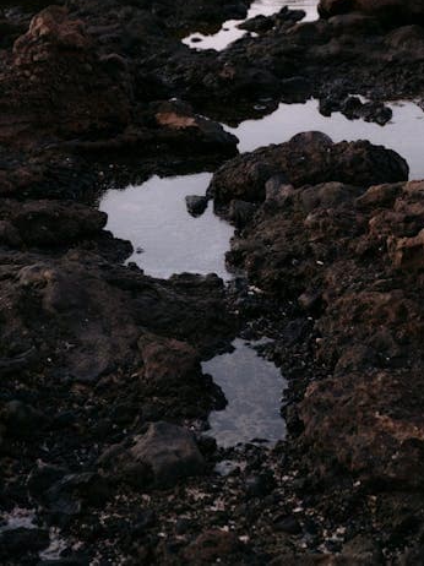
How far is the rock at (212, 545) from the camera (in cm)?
570.3
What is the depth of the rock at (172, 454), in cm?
638.7
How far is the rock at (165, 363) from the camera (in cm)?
714.5
